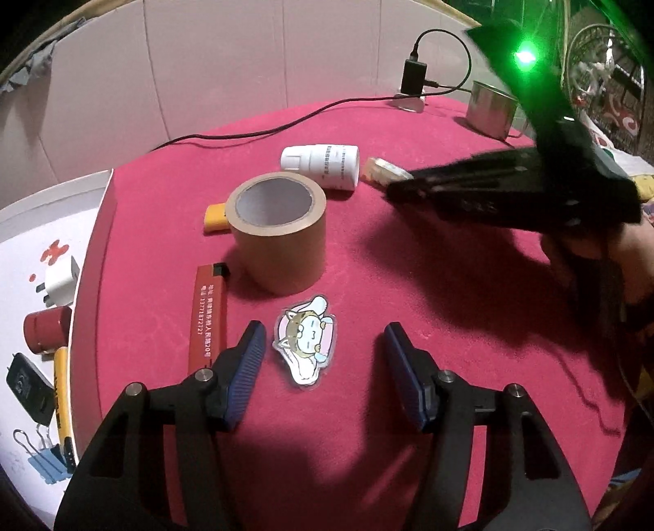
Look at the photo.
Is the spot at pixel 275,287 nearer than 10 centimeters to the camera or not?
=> Nope
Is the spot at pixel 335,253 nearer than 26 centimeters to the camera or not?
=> Yep
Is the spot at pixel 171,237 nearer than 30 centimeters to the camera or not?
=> Yep
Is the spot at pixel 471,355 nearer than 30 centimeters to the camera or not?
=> Yep
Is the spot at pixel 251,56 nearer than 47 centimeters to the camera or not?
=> Yep
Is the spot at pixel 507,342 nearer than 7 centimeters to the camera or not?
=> Nope
